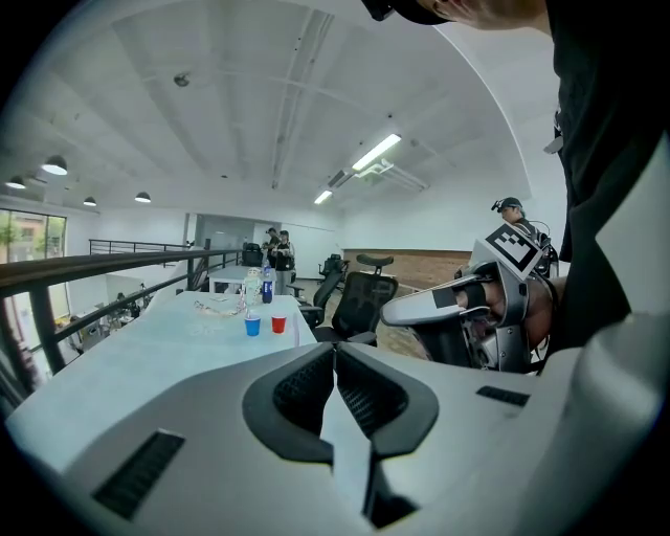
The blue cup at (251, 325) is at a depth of 0.6 meters.
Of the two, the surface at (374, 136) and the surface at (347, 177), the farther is the surface at (347, 177).
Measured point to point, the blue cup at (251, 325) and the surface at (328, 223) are 5.9 meters apart.
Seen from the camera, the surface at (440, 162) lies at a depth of 2.6 meters.
